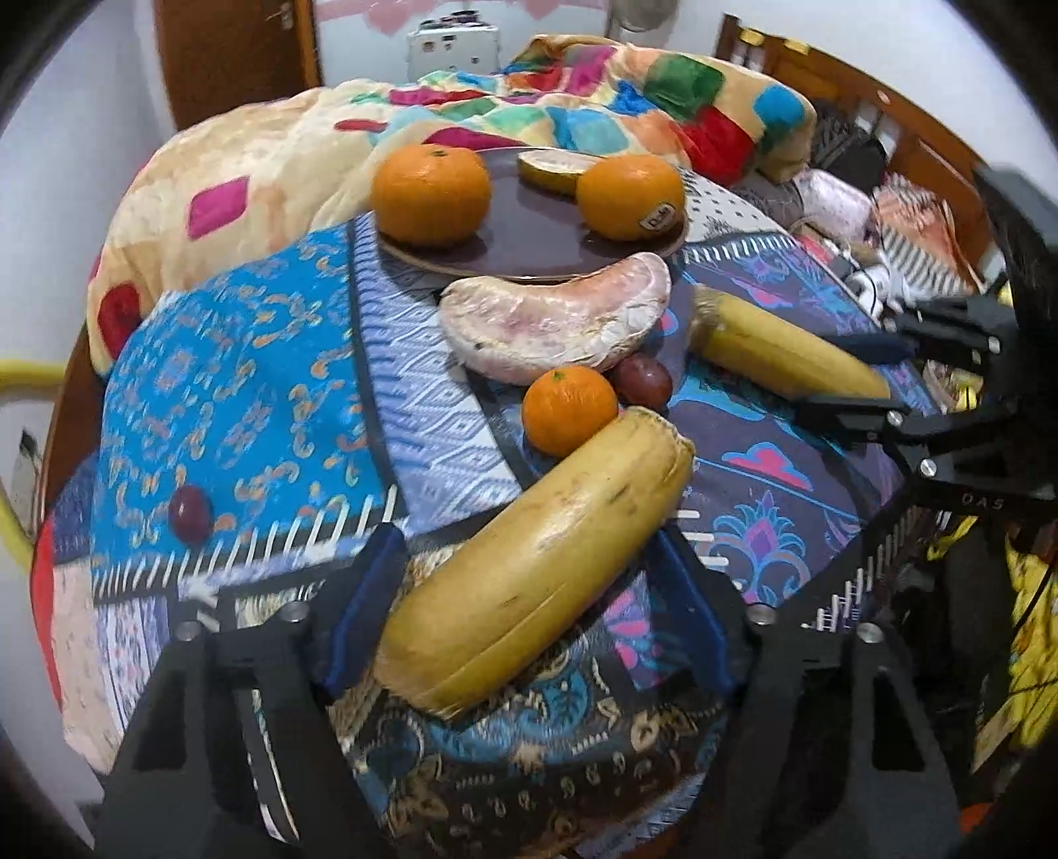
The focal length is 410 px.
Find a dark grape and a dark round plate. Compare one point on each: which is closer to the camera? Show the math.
Dark grape: at (641, 380), depth ~ 15.0 cm
Dark round plate: at (529, 244), depth ~ 21.6 cm
Compare the depths: 15.0 < 21.6
Closer: dark grape
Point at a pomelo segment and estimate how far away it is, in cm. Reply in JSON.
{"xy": [555, 324], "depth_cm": 15.5}
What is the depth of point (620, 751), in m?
0.090
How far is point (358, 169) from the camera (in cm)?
36.3
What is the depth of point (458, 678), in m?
0.083
